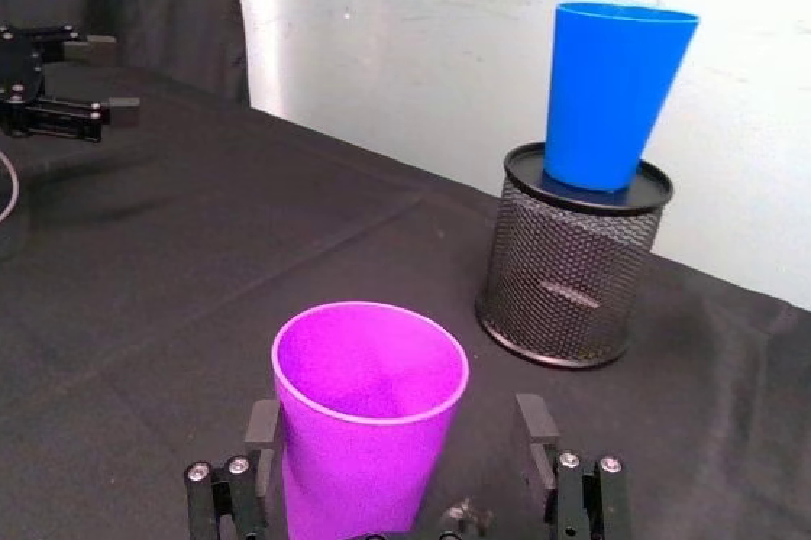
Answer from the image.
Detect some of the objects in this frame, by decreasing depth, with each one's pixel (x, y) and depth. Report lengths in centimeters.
- black mesh basket: [566, 262]; 27.8 cm
- blue plastic cup: [614, 68]; 24.8 cm

